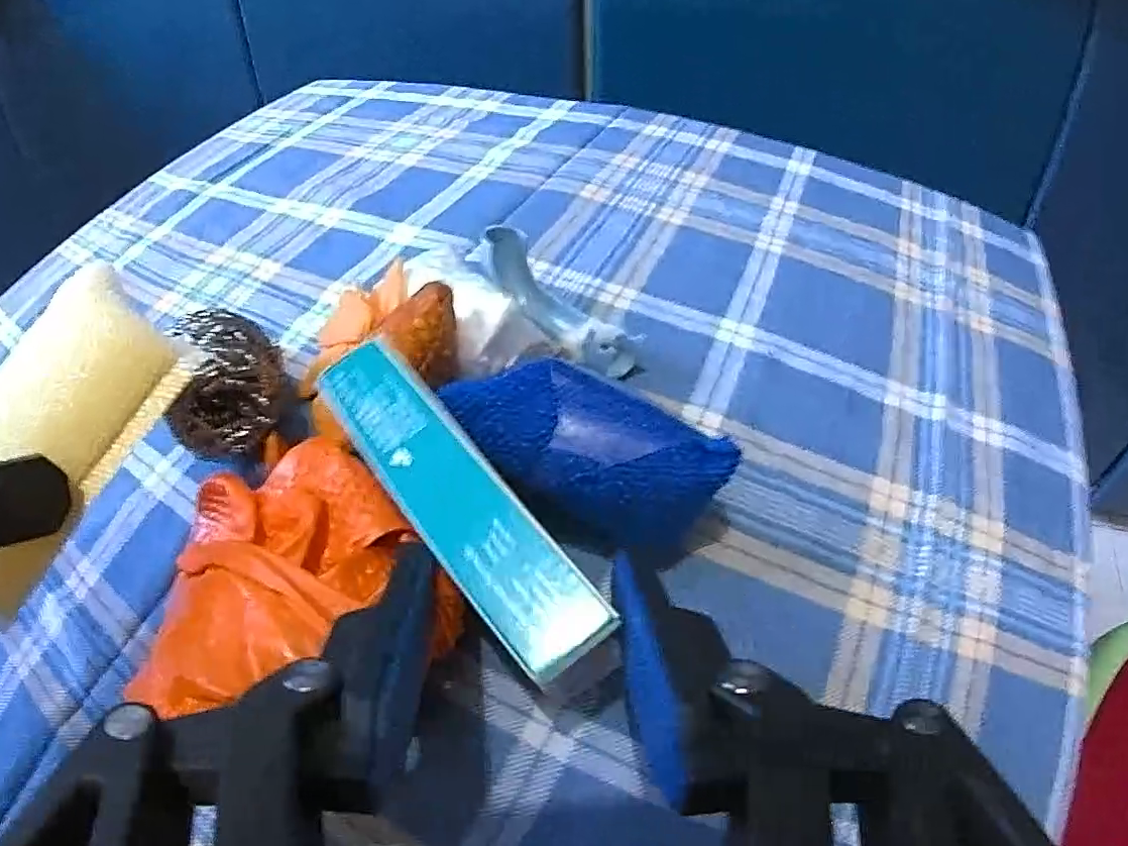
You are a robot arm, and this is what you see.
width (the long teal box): 19 mm
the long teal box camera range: 111 mm
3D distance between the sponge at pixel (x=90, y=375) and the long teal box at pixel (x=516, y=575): 107 mm
